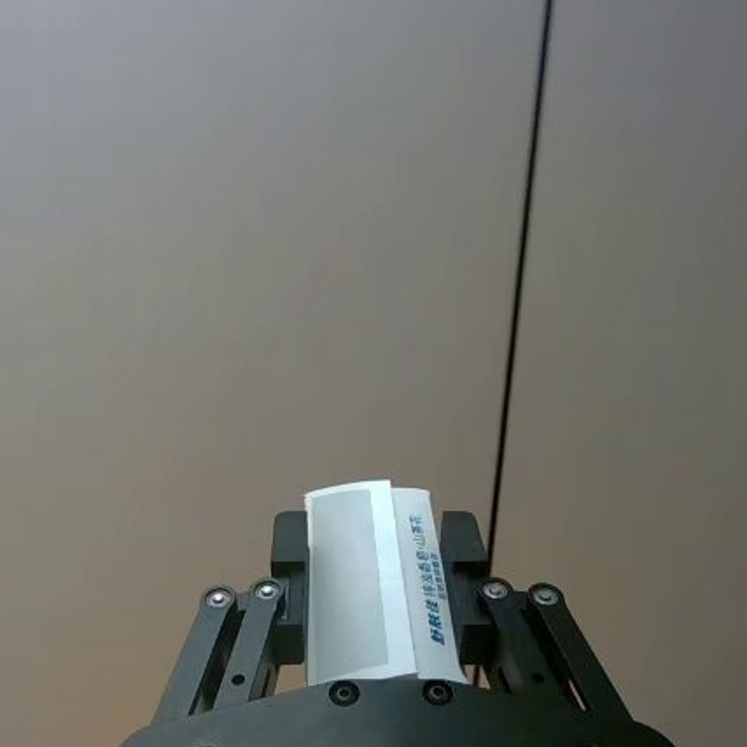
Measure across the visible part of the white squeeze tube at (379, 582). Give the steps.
Real size ≈ 3.1 cm
Edge pixels: (310, 584), (443, 581)
Size in pixels = √((443 - 310)² + (584 - 581)²) = 133 px
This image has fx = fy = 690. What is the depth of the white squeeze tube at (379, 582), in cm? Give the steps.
Depth = focal length · real size / size in pixels = 690 · 3.1 / 133 = 16.1 cm
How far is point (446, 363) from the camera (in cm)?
33.7
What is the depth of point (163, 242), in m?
0.307
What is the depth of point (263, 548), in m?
0.343
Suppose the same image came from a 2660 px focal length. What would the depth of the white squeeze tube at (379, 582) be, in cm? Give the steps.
Depth = focal length · real size / size in pixels = 2660 · 3.1 / 133 = 62.0 cm
